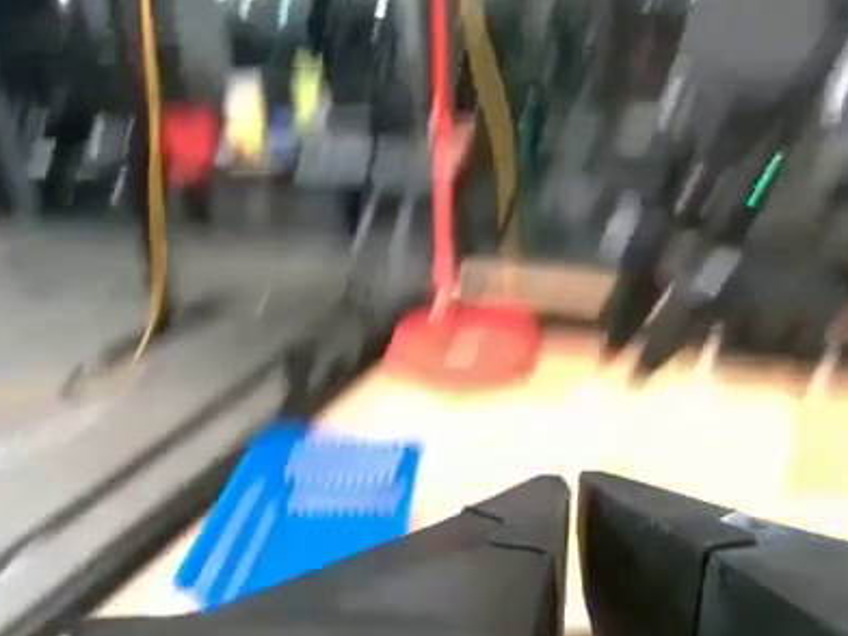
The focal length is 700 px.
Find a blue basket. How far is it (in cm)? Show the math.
Location: (314, 502)
Opposite edges: (199, 534), (419, 449)
Apparent size = √((419 − 199)² + (534 − 449)²) = 236 px
True size ≈ 14.1 cm
Depth = focal length × true size ÷ apparent size = 700 × 14.1 ÷ 236 = 41.8 cm
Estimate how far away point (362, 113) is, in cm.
189.1
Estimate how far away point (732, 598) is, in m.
0.059
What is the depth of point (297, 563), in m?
0.391
